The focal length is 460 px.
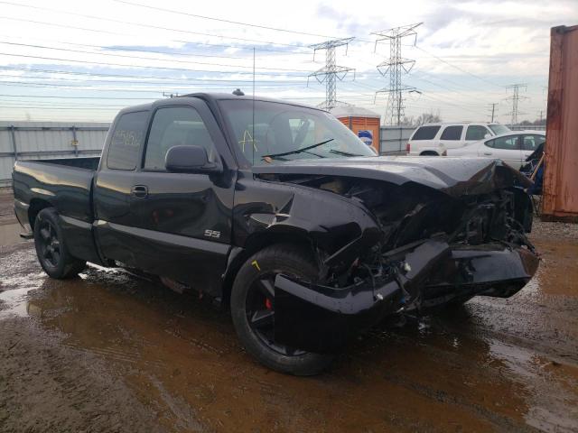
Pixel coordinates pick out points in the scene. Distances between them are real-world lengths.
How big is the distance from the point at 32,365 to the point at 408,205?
114 inches

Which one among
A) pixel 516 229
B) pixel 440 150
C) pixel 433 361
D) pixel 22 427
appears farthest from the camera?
pixel 440 150

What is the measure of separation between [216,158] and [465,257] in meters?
1.92

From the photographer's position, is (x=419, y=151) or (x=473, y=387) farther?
(x=419, y=151)

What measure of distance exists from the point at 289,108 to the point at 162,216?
1.50 meters

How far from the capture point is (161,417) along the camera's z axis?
270 cm

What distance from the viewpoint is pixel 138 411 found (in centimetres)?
275

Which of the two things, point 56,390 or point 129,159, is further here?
point 129,159

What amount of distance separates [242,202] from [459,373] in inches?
73.9

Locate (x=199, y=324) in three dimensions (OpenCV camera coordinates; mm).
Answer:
(-789, 947, 4070)

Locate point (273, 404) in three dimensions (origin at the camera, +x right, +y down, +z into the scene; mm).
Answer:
(-95, 1136, 2797)

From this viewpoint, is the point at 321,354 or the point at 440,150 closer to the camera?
the point at 321,354

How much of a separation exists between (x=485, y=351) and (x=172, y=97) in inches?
130

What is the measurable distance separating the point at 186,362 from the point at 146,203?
4.66 ft

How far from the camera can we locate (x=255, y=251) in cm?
328

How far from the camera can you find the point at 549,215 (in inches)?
309

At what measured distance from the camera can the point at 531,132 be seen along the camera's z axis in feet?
41.9

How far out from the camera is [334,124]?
15.0 ft

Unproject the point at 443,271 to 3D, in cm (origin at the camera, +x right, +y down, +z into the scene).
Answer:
(101, 36, 302)

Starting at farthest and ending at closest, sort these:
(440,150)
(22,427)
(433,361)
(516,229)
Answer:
(440,150) → (516,229) → (433,361) → (22,427)

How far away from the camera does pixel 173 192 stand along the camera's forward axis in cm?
375

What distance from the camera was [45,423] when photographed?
267cm

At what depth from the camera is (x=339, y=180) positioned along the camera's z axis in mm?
2988
